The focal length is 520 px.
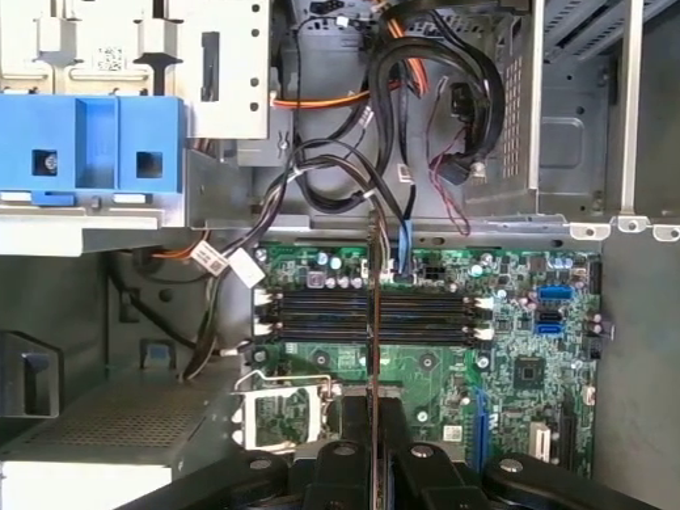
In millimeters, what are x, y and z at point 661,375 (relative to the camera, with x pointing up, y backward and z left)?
(-69, -296, -184)

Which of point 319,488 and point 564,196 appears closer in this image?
point 319,488

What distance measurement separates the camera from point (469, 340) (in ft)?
1.144

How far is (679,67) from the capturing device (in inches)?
10.86

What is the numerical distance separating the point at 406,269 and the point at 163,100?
18.9 centimetres

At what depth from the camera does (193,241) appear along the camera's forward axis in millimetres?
336

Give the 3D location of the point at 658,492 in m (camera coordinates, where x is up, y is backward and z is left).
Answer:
(-0.137, -0.297, -0.183)

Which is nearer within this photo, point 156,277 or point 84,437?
point 84,437

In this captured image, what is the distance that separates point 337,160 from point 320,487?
0.774ft

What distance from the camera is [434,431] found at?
36.6cm

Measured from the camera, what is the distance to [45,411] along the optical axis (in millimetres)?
227

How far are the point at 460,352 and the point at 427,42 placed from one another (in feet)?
0.684

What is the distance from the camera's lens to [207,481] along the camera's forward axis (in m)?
0.100

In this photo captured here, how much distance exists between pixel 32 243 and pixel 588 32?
315mm

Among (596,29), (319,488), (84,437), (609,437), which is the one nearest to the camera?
(319,488)

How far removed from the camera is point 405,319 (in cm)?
35.5

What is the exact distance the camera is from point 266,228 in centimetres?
32.3

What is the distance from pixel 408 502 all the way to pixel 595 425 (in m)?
0.324

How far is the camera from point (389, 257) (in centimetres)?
34.4

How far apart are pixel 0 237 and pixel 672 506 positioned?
1.201ft

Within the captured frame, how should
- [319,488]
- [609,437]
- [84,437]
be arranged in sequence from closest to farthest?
1. [319,488]
2. [84,437]
3. [609,437]

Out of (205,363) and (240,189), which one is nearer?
(240,189)

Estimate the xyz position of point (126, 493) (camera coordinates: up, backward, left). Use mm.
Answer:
(-105, -226, 94)
